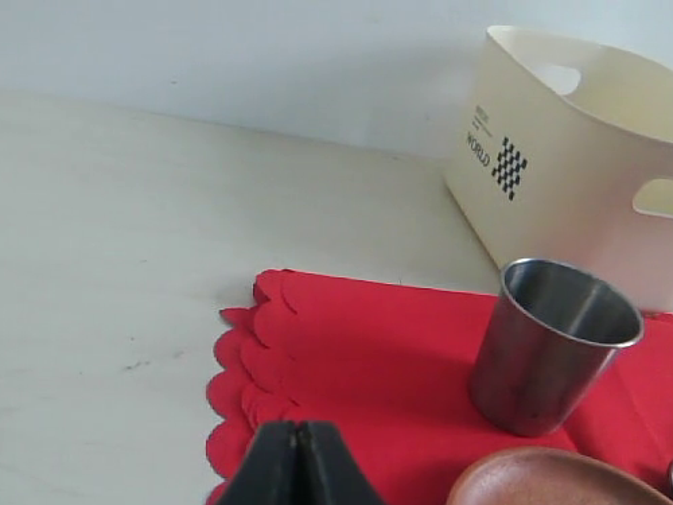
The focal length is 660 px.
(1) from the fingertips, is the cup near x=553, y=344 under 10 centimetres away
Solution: no
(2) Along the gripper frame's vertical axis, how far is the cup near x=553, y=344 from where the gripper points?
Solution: down by 6.7 centimetres
